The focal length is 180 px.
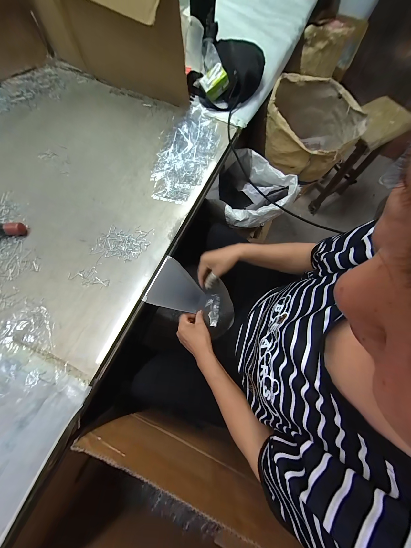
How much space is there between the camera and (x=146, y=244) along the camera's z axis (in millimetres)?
433

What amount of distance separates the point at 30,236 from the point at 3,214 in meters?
0.099

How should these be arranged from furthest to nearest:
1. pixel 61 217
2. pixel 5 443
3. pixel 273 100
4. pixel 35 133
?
pixel 273 100, pixel 35 133, pixel 61 217, pixel 5 443

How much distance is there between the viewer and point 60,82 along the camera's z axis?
1.946 ft

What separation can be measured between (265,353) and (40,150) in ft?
2.495

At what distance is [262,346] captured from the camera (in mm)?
321

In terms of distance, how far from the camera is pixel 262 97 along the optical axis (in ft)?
2.078

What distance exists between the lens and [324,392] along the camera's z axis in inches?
7.99

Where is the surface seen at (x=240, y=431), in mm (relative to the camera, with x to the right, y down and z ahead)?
(62, 284, 332)

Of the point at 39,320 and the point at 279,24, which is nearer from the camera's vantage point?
the point at 39,320

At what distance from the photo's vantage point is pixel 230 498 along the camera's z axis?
35.5 centimetres

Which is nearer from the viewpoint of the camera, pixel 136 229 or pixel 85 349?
pixel 85 349

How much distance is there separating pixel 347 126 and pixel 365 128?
94 millimetres

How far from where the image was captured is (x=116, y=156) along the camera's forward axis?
0.517 meters

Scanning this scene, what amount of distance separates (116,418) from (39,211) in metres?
0.542

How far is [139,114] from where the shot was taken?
0.567 meters

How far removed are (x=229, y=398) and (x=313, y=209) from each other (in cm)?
152.4

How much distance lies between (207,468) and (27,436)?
357 mm

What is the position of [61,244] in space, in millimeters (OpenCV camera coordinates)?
(-335, -69, 429)

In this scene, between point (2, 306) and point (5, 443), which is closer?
point (5, 443)

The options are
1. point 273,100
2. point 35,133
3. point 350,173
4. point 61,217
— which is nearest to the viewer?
point 61,217

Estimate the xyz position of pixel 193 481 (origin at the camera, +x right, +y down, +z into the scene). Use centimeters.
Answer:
(-2.3, 39.7, 35.3)

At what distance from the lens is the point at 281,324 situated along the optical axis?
301 mm
